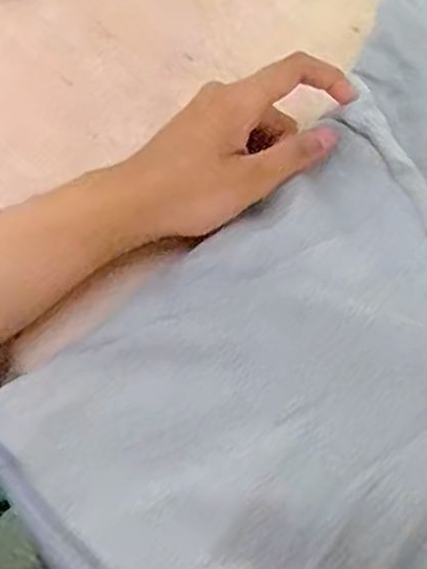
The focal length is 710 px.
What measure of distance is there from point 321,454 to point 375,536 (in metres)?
0.04

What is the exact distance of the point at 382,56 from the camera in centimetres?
40.6

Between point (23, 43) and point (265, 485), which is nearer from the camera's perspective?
point (265, 485)

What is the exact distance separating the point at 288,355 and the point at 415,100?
0.550ft

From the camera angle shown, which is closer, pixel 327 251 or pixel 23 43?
pixel 327 251

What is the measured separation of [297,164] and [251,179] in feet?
0.09

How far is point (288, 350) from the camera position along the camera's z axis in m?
0.34

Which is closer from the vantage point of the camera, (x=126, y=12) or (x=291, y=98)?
(x=291, y=98)

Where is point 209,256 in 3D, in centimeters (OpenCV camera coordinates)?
(-0.2, -1.5, 37.3)

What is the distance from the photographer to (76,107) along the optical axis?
45.9cm

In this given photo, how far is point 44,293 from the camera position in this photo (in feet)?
1.19

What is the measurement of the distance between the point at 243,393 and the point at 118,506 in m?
0.07

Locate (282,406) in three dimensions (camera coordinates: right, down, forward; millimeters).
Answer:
(32, 56, 332)

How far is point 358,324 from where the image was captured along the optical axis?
0.34m

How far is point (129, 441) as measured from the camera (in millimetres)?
328

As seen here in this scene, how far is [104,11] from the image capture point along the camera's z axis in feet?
1.61

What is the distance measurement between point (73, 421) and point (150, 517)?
5.7 centimetres

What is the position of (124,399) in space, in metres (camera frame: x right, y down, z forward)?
(-0.041, 0.053, 0.339)

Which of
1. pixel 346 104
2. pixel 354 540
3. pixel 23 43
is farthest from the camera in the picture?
pixel 23 43

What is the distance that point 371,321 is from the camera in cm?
34.2

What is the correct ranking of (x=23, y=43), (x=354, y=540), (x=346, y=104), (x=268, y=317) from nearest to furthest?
(x=354, y=540), (x=268, y=317), (x=346, y=104), (x=23, y=43)

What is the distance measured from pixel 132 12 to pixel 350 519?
14.09 inches

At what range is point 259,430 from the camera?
33.0 centimetres
